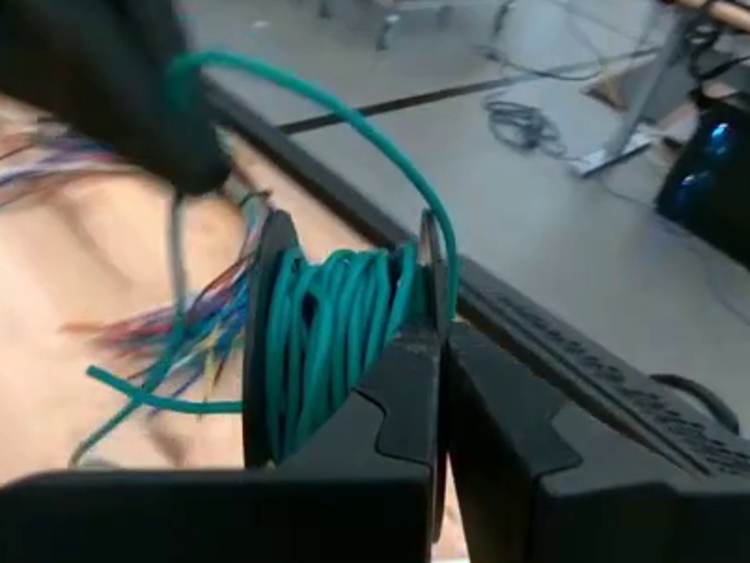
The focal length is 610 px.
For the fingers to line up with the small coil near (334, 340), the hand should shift 1.9cm left.
